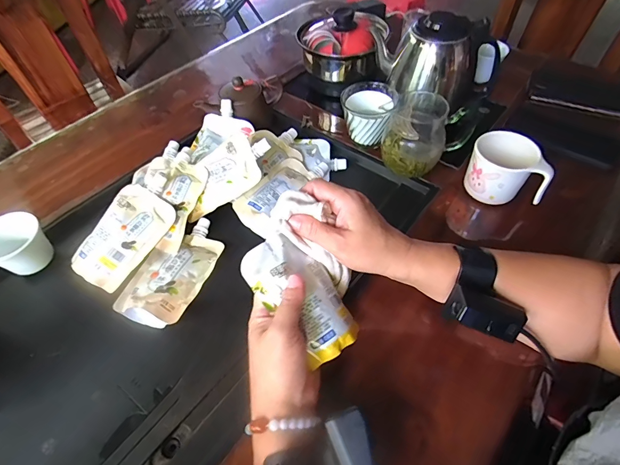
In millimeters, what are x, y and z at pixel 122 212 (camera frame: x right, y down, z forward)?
(-236, -25, 440)

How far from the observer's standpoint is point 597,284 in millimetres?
318

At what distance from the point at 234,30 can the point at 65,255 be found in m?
2.076

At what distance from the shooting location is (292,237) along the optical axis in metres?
0.352

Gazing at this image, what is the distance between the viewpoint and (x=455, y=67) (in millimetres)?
551

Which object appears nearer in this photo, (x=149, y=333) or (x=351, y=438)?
(x=351, y=438)

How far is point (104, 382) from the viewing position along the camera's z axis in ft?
1.216

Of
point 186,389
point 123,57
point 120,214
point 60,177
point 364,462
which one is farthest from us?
point 123,57

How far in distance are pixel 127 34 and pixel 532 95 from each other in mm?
2017

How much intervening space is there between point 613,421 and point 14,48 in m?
1.553

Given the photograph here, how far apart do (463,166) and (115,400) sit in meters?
0.525

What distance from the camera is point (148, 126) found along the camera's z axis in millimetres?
613

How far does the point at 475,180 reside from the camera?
1.500ft

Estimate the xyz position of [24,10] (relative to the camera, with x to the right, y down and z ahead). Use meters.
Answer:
(-0.845, -0.657, 1.033)

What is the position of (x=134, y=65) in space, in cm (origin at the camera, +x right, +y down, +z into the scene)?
(-105.0, -99.4, 208.0)

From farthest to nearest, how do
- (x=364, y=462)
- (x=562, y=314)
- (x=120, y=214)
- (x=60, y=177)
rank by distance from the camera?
(x=60, y=177), (x=120, y=214), (x=562, y=314), (x=364, y=462)

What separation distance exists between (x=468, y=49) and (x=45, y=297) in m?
0.681

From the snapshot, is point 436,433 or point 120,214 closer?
point 436,433

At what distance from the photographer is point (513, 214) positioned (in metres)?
0.479

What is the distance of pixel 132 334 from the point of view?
39.5cm

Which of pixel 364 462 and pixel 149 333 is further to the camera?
pixel 149 333

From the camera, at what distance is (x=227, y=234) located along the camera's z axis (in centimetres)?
46.9

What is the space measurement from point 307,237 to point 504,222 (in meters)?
0.312
